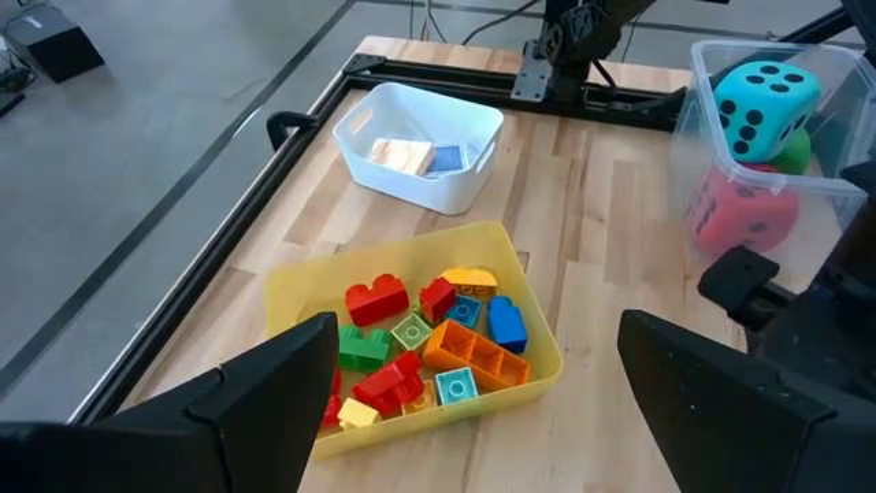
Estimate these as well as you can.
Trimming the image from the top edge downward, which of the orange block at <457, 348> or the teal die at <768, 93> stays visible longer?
the orange block

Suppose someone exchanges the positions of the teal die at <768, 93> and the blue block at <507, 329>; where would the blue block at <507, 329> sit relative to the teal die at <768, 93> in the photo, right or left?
right

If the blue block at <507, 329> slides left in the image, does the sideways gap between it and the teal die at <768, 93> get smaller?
no

